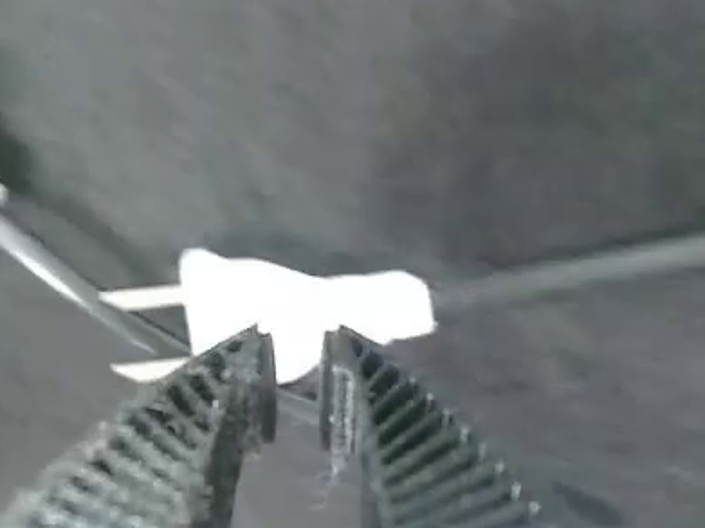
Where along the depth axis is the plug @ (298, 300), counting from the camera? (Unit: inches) roughly 5.7 in
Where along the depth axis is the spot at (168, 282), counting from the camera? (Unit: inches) roughly 5.9 in
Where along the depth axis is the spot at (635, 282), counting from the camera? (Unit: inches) roughly 5.5 in
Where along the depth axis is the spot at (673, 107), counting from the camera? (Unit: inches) roughly 5.1 in
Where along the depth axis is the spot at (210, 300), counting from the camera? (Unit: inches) roughly 5.8 in
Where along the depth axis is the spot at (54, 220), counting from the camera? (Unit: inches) roughly 5.9 in
